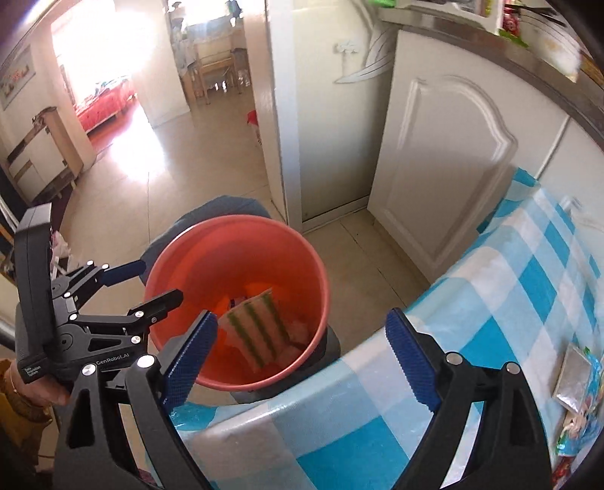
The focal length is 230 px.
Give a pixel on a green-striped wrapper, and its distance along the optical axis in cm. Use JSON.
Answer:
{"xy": [257, 324], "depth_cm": 33.8}

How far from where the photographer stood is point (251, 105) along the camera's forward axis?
5.610 ft

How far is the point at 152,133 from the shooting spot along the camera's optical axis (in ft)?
5.418

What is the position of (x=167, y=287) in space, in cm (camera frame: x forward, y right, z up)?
(26.4, -17.8, -4.9)

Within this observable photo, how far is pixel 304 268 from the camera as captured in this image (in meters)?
0.286

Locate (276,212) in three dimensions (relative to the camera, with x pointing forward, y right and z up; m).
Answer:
(0.972, -0.116, 0.158)

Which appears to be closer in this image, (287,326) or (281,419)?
(281,419)

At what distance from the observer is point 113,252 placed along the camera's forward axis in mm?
919

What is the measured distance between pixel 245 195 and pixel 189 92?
70.92 inches

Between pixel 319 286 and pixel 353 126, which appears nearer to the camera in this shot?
pixel 319 286

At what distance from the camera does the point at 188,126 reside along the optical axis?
5.268ft

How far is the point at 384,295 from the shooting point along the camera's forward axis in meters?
0.747

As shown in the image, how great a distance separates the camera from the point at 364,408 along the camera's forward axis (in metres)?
0.107

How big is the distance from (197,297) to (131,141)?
7.656ft

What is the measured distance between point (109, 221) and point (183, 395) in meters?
1.519

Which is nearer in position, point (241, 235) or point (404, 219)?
point (241, 235)

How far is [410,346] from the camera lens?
0.082m

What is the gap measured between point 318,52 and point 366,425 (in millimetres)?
629

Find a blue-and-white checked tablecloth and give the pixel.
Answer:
(510, 302)
